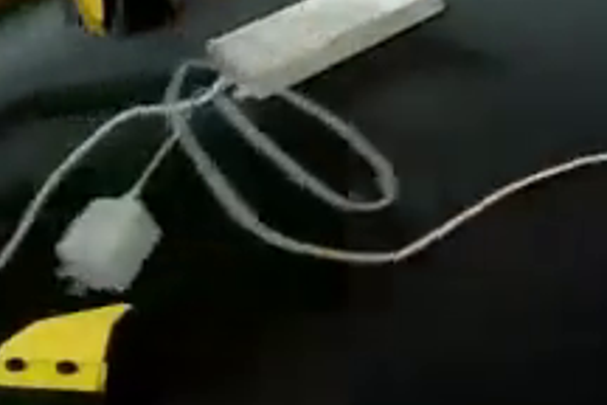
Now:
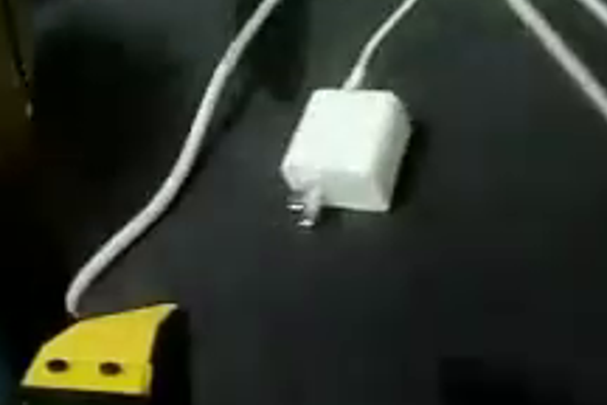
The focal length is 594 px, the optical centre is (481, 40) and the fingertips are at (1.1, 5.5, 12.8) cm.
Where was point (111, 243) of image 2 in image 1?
out of view
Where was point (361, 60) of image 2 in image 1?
[139, 183]
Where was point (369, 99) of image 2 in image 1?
[127, 207]
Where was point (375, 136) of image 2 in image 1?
[125, 234]
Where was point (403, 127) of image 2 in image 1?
[151, 229]
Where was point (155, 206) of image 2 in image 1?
out of view
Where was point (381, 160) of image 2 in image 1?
[127, 252]
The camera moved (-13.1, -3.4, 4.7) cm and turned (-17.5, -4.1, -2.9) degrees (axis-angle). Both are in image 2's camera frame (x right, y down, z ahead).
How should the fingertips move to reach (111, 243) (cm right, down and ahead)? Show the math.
In image 1: out of view, so can't triangulate
Estimated depth ≈ 23.2 cm
Right of the camera ≈ -17.7 cm
Down from the camera ≈ 9.7 cm
Offset = (right, down, depth) - fingertips = (-17.7, 9.7, 23.2) - (1.1, 5.5, 12.8) = (-18.8, 4.2, 10.4) cm
Between the fingers? no
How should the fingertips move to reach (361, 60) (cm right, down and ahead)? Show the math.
In image 1: (139, 183)
Lens distortion: too large to triangulate
Estimated depth ≈ 30.0 cm
Right of the camera = (x - centre x) * depth / focal length = (361 - 481) * 30.0 / 594 = -6.1 cm
Down from the camera = (y - centre y) * depth / focal length = (60 - 40) * 30.0 / 594 = 1.0 cm
Offset = (right, down, depth) - fingertips = (-6.1, 1.0, 30.0) - (1.1, 5.5, 12.8) = (-7.2, -4.5, 17.2) cm
Between the fingers? no
